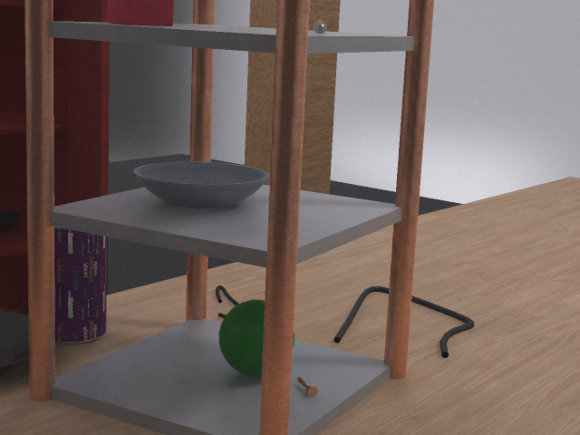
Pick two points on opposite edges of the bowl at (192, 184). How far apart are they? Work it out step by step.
Actual size ≈ 10.0 cm
Edge pixels: (141, 183), (260, 187)
Size in the image = √((260 - 141)² + (187 - 183)²) = 119 px
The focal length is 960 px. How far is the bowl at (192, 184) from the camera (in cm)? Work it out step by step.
Distance = focal length · actual size / size in the image = 960 · 10.0 / 119 = 80.7 cm
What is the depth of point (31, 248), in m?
0.77
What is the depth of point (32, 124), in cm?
74.9
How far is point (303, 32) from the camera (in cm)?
62.7
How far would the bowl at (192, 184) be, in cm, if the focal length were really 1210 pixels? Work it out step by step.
Distance = focal length · actual size / size in the image = 1210 · 10.0 / 119 = 101.7 cm
